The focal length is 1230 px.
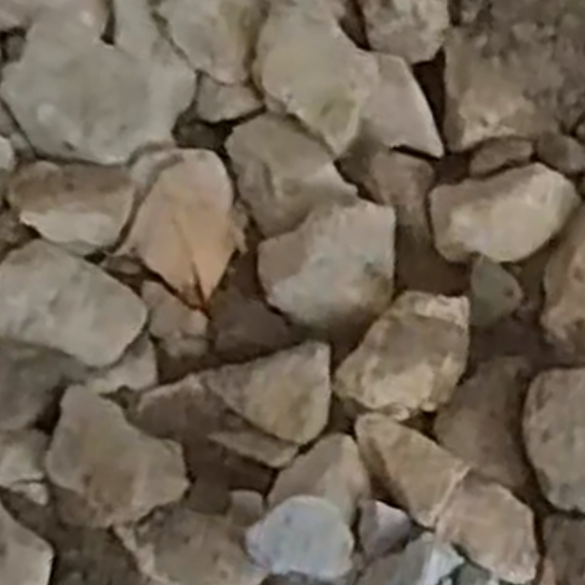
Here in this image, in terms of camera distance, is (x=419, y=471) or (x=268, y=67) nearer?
(x=419, y=471)

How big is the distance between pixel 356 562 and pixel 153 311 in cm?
19.7

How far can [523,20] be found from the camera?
2.664 ft

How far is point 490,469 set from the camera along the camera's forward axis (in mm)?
676

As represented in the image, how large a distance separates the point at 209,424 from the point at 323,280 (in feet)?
0.345

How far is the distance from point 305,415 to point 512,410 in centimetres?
11.5

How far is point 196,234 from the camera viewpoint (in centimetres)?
75.2

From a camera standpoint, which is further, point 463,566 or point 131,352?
point 131,352

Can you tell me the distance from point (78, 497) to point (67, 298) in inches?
4.57

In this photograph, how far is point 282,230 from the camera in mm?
743

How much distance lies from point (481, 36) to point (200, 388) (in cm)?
30.3

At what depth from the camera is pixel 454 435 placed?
0.677 meters

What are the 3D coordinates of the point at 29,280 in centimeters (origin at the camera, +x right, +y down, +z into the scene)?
(-14.9, -0.7, 71.0)

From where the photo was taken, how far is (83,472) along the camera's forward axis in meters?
0.662

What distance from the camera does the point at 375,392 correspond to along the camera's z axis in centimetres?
68.7

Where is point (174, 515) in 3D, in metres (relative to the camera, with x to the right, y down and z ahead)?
(-0.063, 0.120, 0.664)

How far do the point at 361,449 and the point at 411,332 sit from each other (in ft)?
0.236

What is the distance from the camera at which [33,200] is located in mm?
747

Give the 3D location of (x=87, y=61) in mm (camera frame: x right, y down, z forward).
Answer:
(-132, -148, 803)

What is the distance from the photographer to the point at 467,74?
789 millimetres

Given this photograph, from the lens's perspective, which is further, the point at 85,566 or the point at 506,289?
the point at 506,289
